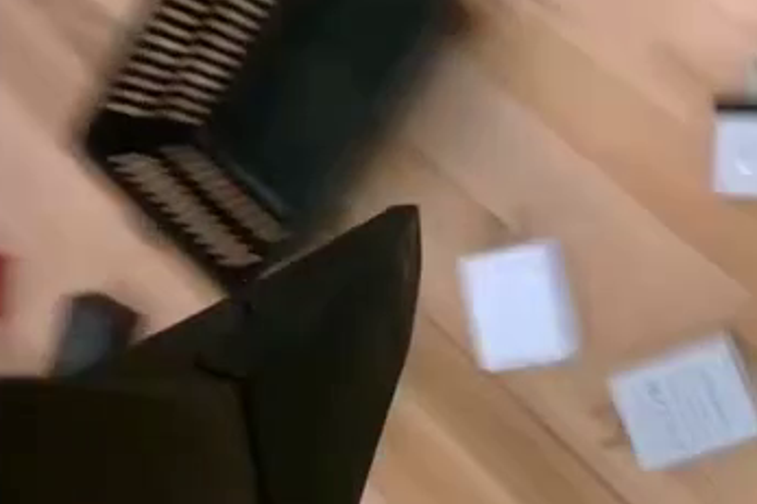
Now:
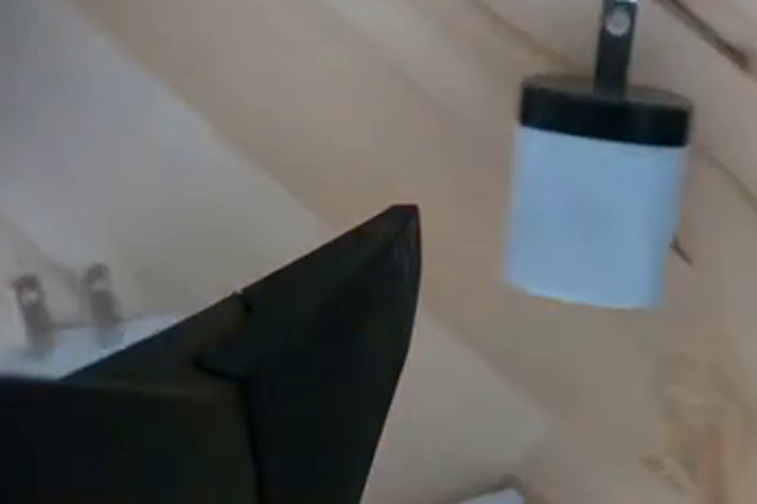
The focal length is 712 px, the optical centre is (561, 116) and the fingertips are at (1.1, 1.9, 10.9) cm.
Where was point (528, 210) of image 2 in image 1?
[720, 155]
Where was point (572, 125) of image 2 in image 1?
[736, 111]
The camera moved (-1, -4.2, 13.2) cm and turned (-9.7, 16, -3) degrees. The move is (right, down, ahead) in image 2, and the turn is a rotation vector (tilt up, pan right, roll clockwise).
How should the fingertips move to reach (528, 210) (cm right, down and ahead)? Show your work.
In image 1: (720, 155)
Lens distortion: small
With the camera's turn undone = (720, 155) rotated by (9.7, -16, 3) degrees = (519, 37)
Parallax in y = 37 - 210 = -173 px
Pixels from centre = 37 - 116 = -79 px
Depth = (focal length · move down - pixels from centre · move ahead) / parallax = (712 · (-4.2) - (-79) · 13.2) / (-173) = (-2990.4 - (-1042.8)) / (-173) = -1947.6 / (-173) = 11.3 cm
Right of the camera = (x - centre x) · depth / focal length = (528 - 561) · 11.3 / 712 = -0.5 cm
Down from the camera = (y - centre y) · depth / focal length = (210 - 116) · 11.3 / 712 = 1.5 cm
From the fingertips = (right, down, depth) - fingertips = (-0.5, 1.5, 11.3) - (1.1, 1.9, 10.9) = (-1.6, -0.4, 0.4) cm
Would closing now pinch that exact spot? yes
